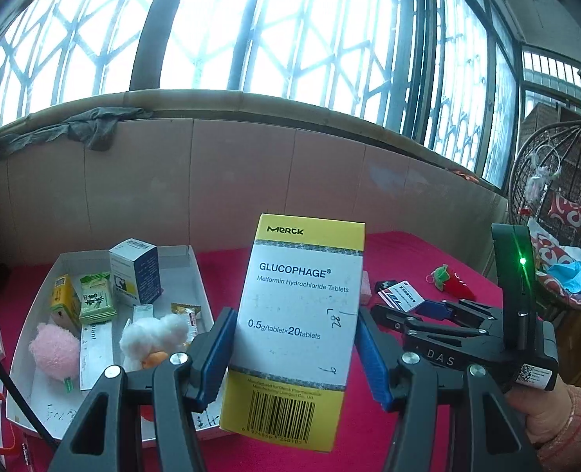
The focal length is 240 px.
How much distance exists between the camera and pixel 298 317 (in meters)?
0.105

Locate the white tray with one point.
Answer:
(192,269)

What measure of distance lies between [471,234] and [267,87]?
4.412ft

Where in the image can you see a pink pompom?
(55, 351)

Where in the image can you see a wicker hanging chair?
[560,218]

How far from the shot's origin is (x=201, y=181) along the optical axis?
1.325 ft

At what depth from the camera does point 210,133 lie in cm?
37.6

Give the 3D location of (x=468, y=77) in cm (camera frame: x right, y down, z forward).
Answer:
(106.5, -98.6, 92.3)

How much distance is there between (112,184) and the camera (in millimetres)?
323

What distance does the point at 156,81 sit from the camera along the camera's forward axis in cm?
36.9

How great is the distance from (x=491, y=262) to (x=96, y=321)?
217.2cm

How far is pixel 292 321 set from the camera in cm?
10.5

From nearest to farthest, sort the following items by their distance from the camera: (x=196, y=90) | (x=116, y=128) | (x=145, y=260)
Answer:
(x=145, y=260) → (x=116, y=128) → (x=196, y=90)

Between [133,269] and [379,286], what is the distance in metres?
0.380

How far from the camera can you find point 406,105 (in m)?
0.786

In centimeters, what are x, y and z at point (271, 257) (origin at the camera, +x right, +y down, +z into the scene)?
(-1.0, 1.1, 12.3)

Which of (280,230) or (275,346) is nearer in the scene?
(275,346)

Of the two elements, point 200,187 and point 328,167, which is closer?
point 200,187

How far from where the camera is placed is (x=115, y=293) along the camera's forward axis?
0.870 ft

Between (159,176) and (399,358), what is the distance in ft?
1.374
